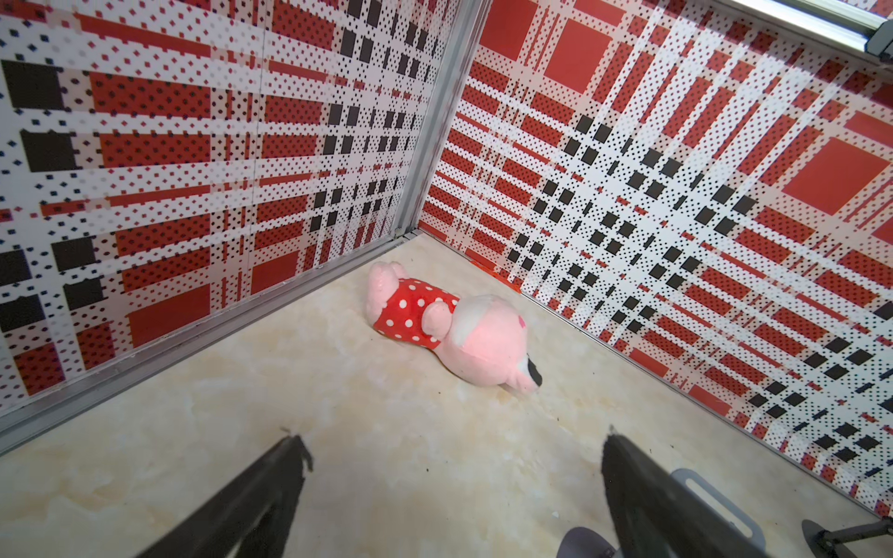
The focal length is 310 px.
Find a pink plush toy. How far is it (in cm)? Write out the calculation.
Position in the image: (472, 330)
Edges: (367, 300), (527, 354)
Size in pixels = √((527 - 367)² + (354 - 300)²) = 169 px
Actual size ≈ 17.1 cm
Depth = focal length · actual size / size in pixels = 310 · 17.1 / 169 = 31.4 cm
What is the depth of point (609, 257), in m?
0.551
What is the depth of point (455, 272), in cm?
53.7
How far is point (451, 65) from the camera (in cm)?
49.6
